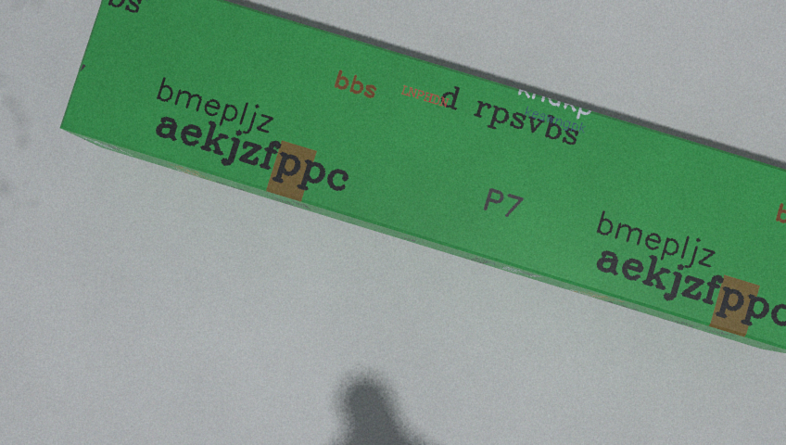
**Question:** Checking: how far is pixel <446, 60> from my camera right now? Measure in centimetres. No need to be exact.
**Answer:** Approximately 30 cm.

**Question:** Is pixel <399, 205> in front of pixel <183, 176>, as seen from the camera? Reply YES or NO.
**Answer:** YES

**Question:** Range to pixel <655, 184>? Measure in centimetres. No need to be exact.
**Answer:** Somewhere near 26 cm.

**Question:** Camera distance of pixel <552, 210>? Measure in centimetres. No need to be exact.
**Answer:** 26 cm.

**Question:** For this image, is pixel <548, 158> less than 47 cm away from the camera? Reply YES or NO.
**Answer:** YES

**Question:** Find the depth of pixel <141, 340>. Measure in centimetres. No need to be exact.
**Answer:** About 30 cm.

